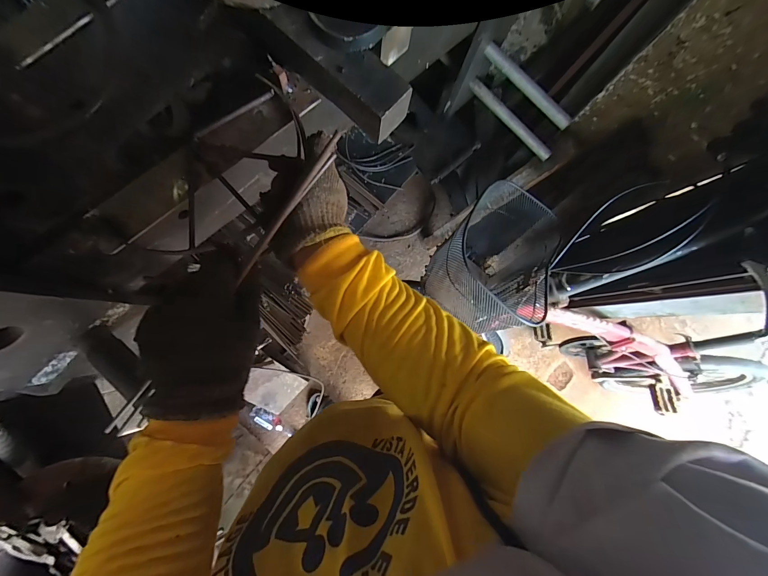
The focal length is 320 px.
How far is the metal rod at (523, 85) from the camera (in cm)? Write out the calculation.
Endpoints: (485, 46), (568, 125)
Actual span ≈ 23.6 cm
Span in the image = √((568 - 485)² + (125 - 46)²) = 115 px
Depth = focal length · actual span / span in the image = 320 · 23.6 / 115 = 65.7 cm
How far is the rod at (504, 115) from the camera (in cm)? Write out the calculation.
Endpoints: (471, 81), (548, 158)
Actual span ≈ 25.5 cm
Span in the image = √((548 - 471)² + (158 - 81)²) = 109 px
Depth = focal length · actual span / span in the image = 320 · 25.5 / 109 = 74.9 cm
